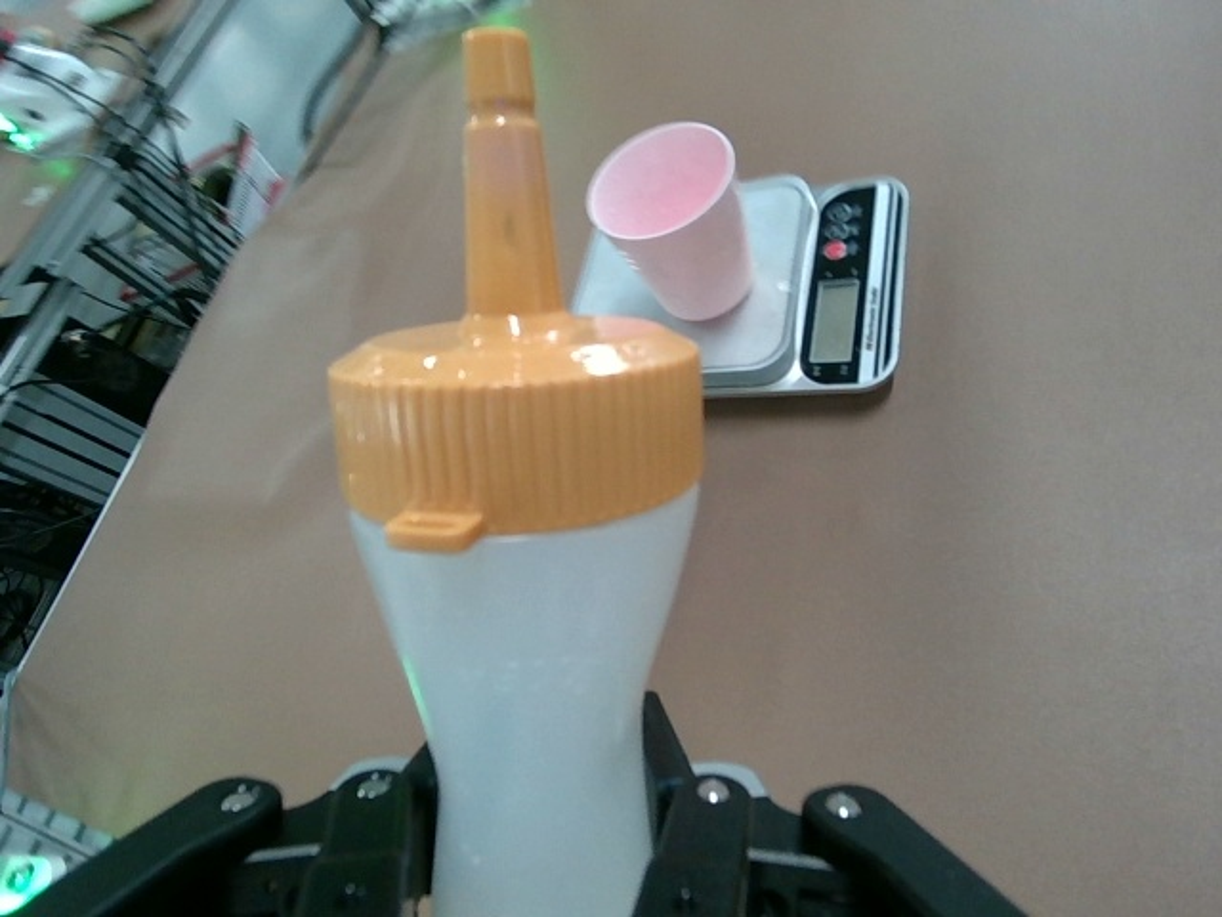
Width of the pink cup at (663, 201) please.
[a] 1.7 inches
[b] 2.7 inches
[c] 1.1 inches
b
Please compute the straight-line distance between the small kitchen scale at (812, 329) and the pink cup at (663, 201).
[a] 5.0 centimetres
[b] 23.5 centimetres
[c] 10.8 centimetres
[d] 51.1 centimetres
c
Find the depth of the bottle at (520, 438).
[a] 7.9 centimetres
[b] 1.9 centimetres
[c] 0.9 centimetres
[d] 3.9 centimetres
a
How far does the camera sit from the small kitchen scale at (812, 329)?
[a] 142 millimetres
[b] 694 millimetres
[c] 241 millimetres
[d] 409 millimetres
d
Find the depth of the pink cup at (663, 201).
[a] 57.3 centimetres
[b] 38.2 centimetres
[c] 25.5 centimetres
b
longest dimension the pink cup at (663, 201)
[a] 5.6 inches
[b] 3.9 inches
b
